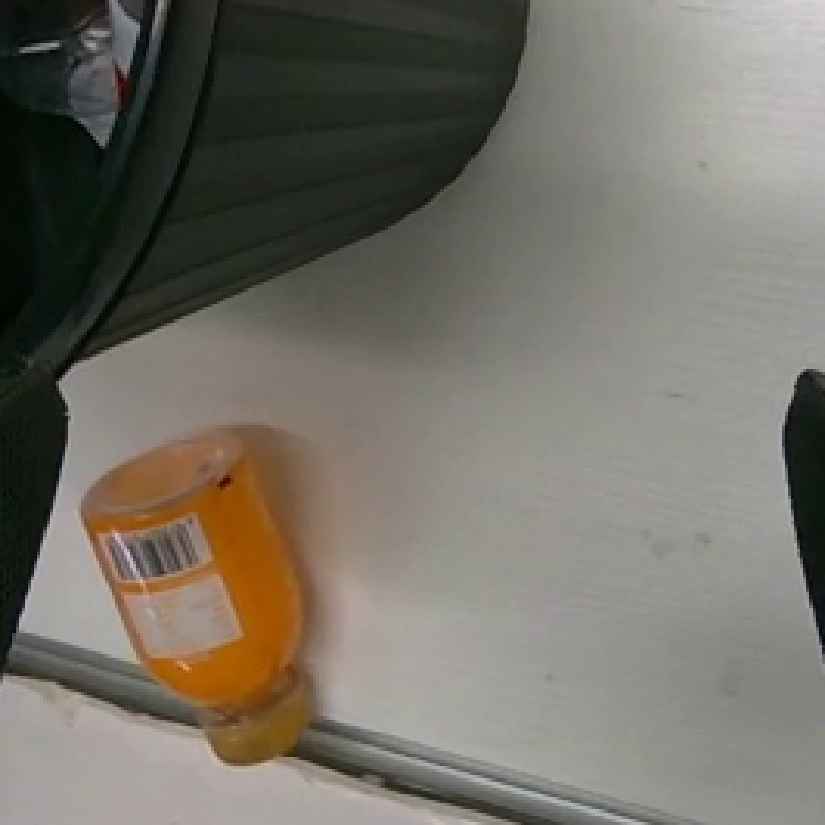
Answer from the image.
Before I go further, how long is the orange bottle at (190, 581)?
12.2 cm
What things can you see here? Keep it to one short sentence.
I can see a bottle, a dark ribbed bin with some clear plastic in it, a pale surface with a grey strip along it, and dark gripper fingers at the sides.
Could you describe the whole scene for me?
A bottle of orange contents with a yellowish cap lies on a pale, slightly marked surface, with its cap over a grey strip. Above it at the upper left is a dark ribbed bin holding some crumpled clear plastic. Dark gripper fingers poke in from the left and right edges.
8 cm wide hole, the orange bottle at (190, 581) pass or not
Yes
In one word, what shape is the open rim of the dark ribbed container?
Round
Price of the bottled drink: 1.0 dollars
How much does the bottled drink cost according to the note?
1.0 dollars
